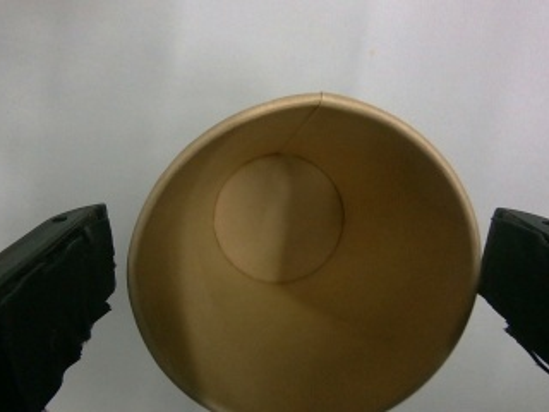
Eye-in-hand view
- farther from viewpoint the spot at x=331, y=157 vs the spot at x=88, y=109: the spot at x=88, y=109
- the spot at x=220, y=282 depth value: 0.121 m
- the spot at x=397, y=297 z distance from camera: 0.103 m
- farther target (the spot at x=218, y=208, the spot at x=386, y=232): the spot at x=218, y=208
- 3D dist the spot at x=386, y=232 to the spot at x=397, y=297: 0.018 m
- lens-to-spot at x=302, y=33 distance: 0.150 m
